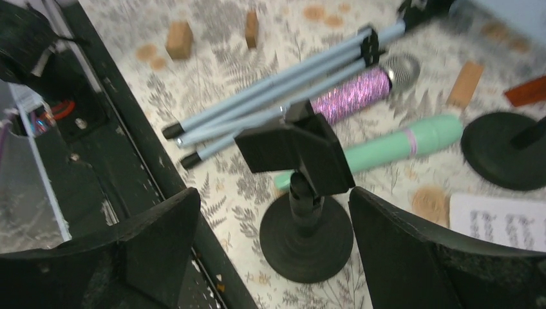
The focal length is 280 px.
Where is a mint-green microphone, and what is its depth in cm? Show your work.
Pixel: (433, 132)
Opposite edges: (400, 130), (409, 156)
Size in the image = sqrt((409 - 400)^2 + (156 - 130)^2) = 28 px
Actual size ≈ 3.4 cm
Depth = focal length * actual size / size in the image = 280 * 3.4 / 28 = 34.0 cm
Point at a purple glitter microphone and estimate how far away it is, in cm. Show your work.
Pixel: (389, 77)
Opposite edges: (360, 75), (375, 102)
Size in the image = sqrt((375 - 360)^2 + (102 - 75)^2) = 31 px
Actual size ≈ 4.2 cm
Depth = focal length * actual size / size in the image = 280 * 4.2 / 31 = 37.9 cm
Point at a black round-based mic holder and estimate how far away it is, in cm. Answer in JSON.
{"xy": [510, 167], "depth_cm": 32.8}
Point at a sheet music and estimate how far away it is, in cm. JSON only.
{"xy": [503, 221], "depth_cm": 31.6}
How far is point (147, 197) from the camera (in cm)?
37.1
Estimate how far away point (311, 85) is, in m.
0.413
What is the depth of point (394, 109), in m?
0.394
